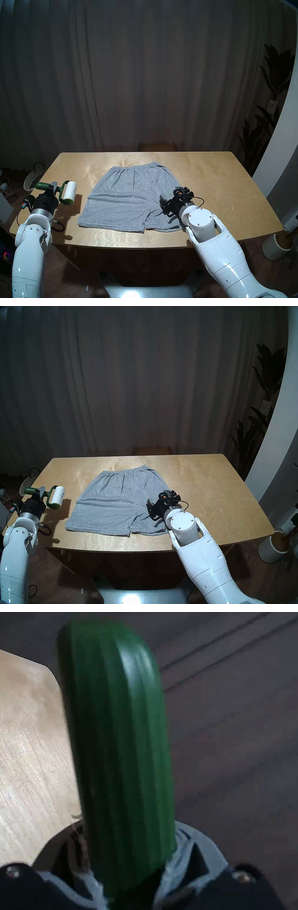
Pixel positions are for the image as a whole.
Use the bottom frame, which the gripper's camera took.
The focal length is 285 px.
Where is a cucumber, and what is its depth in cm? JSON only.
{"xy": [120, 751], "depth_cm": 7.4}
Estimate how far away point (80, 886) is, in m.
0.080
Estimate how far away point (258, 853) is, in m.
1.131
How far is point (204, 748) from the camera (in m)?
1.125
